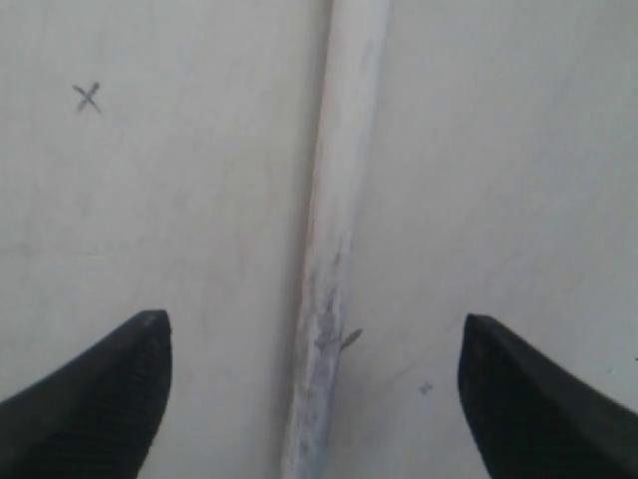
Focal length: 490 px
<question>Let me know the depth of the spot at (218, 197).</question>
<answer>14.1 cm</answer>
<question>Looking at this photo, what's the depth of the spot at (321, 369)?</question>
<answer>14.7 cm</answer>
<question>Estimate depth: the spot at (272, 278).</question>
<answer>14.9 cm</answer>
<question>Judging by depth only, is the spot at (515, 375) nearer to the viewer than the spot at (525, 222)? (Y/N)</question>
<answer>Y</answer>
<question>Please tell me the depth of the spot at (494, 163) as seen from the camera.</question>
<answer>14.1 cm</answer>
